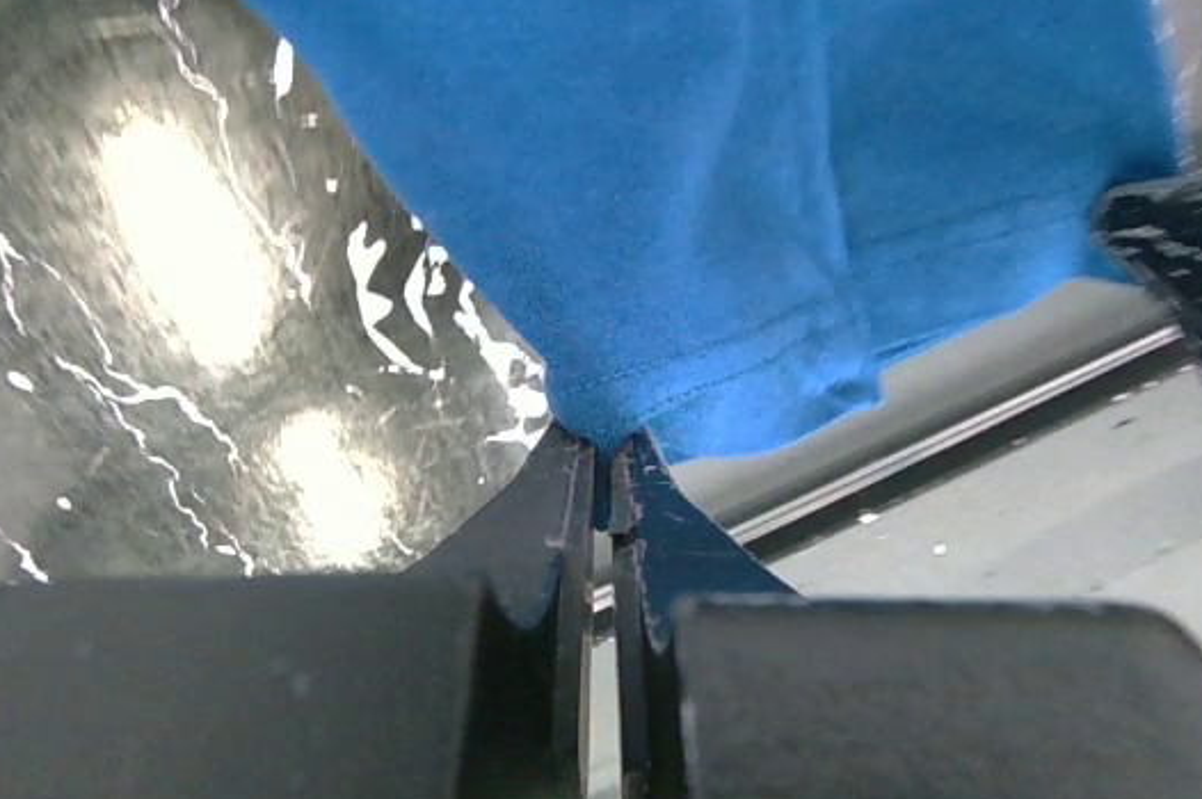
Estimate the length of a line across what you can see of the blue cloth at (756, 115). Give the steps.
True size ≈ 16.8 cm
Edges: (346, 115), (1168, 115)
Size in the image = 1168 − 346 = 822 px
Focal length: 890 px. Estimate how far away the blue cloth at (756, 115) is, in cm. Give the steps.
Depth = focal length × true size / size in the image = 890 × 16.8 / 822 = 18.2 cm
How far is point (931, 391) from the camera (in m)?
0.255
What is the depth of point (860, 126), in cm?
19.5
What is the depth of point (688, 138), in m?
0.172
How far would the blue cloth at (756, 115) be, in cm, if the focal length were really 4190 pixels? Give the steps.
Depth = focal length × true size / size in the image = 4190 × 16.8 / 822 = 85.6 cm
